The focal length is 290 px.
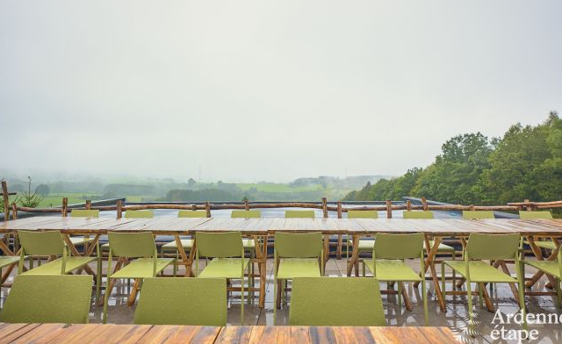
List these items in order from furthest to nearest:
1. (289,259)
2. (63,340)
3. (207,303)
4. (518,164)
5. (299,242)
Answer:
(518,164), (289,259), (299,242), (207,303), (63,340)

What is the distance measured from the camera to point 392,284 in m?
3.38

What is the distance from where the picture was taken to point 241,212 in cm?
459

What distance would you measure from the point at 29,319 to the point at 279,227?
2103mm

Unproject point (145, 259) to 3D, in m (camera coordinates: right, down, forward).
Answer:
(-1.50, 0.97, 3.22)

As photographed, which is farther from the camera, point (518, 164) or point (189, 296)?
point (518, 164)

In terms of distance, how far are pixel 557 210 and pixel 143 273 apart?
3166 centimetres

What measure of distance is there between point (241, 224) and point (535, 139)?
3552 cm

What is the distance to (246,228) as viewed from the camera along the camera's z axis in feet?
10.2

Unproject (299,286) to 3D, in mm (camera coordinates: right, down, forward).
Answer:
(98, 589, 1473)

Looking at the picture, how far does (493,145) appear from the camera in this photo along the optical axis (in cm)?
3916

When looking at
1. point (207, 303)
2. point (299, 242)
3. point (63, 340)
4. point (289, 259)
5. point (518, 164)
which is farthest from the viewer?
point (518, 164)

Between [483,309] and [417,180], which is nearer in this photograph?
[483,309]

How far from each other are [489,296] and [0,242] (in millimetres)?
5535

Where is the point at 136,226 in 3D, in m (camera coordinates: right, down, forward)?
(-1.63, 0.62, 3.29)

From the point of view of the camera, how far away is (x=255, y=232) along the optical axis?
9.81ft

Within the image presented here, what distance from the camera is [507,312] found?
108 inches

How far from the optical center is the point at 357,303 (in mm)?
1432

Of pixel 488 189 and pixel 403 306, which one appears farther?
pixel 488 189

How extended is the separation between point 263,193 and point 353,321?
30583 mm

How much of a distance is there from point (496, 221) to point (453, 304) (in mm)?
1301

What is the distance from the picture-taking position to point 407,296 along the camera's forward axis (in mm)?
2918

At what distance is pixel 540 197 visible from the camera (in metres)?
25.3
